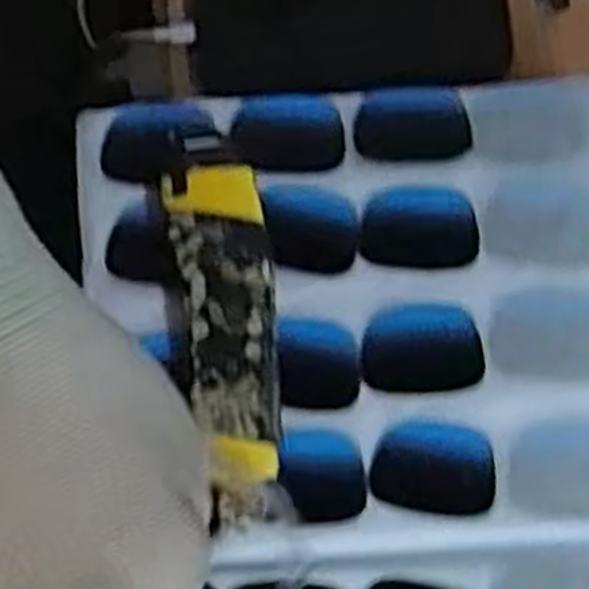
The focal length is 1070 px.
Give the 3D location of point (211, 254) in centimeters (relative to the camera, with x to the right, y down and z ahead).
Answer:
(-3.3, -1.6, 42.6)

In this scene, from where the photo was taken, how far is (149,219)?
1.472 ft

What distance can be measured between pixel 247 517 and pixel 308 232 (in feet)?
0.391

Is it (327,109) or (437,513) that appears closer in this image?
(437,513)

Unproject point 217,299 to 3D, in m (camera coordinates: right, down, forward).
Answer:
(-0.030, 0.002, 0.423)

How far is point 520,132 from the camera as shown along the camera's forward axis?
1.503 ft

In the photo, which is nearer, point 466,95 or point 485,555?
point 485,555

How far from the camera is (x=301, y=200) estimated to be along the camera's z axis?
1.474 ft

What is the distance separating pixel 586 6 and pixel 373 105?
7.74 inches

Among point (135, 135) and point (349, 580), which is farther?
point (135, 135)

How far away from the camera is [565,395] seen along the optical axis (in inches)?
16.90

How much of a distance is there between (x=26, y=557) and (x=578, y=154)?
33.3 centimetres

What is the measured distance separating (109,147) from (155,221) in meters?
0.040

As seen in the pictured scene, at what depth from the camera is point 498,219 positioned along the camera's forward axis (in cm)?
44.8

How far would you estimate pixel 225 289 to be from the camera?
1.388 ft

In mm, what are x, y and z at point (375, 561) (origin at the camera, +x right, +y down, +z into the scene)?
(31, 103, 412)

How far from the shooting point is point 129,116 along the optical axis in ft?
1.509

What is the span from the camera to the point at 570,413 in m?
0.427

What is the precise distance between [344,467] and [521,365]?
8.3 cm

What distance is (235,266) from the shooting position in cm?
42.5
